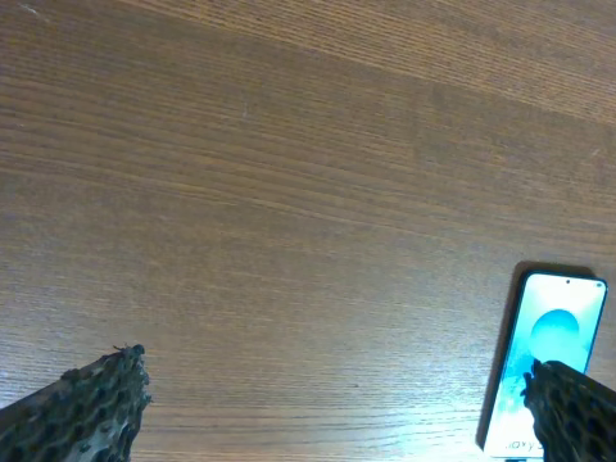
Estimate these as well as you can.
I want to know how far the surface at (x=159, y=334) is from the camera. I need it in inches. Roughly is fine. The camera is 11 inches from the surface at (x=159, y=334).
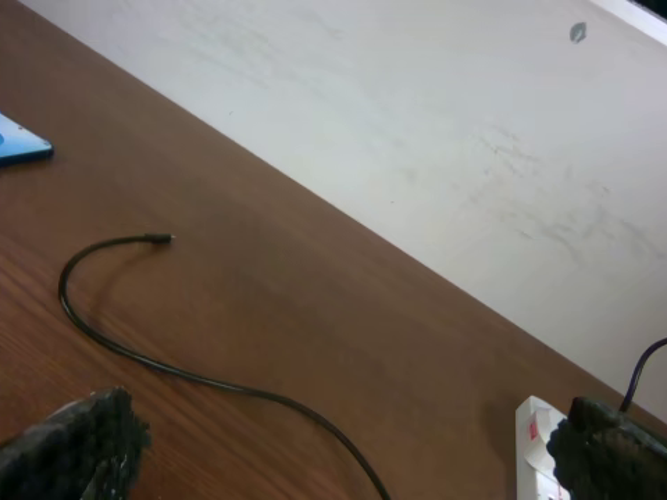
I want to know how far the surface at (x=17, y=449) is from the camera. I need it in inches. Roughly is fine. The camera is 3 inches from the surface at (x=17, y=449).
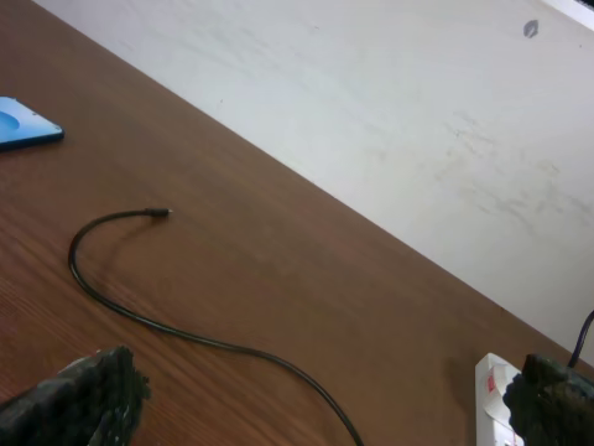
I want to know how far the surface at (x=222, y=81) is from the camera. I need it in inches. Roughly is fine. The camera is 25 inches from the surface at (x=222, y=81).
